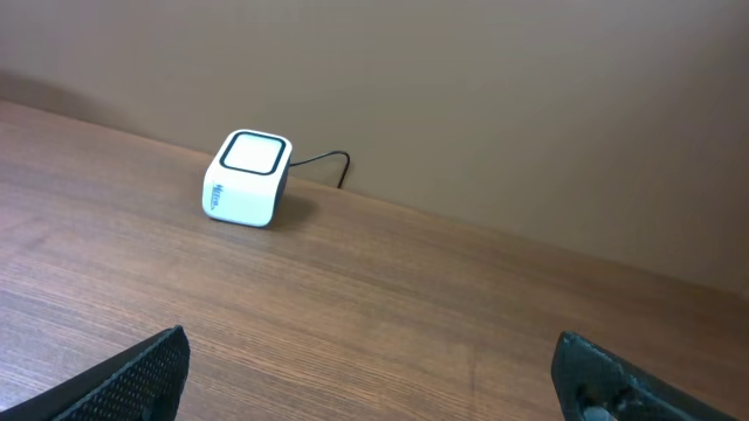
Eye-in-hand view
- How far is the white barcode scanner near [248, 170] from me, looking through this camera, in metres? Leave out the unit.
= 0.472
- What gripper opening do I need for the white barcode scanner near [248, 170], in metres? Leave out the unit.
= 0.093
